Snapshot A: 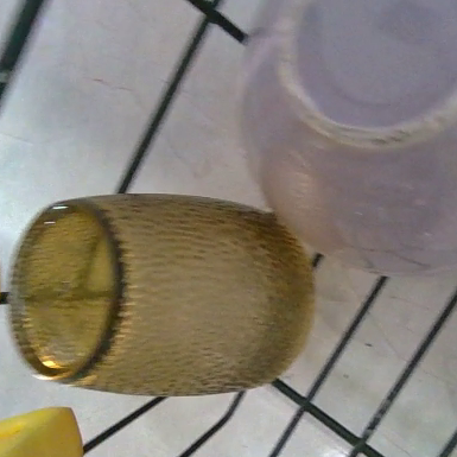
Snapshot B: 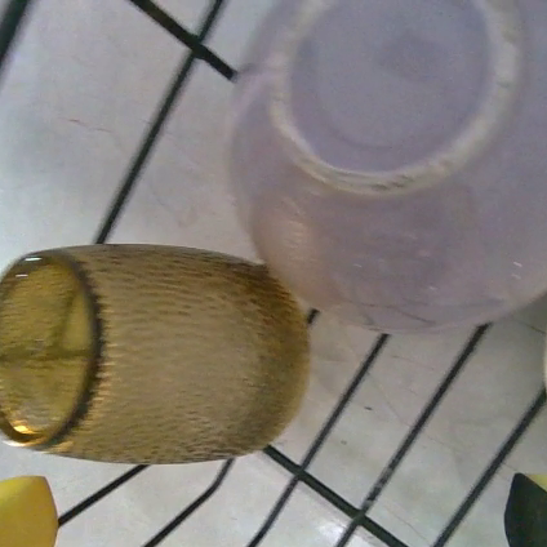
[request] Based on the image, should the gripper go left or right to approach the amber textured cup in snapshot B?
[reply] left
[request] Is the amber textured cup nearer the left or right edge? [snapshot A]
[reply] left
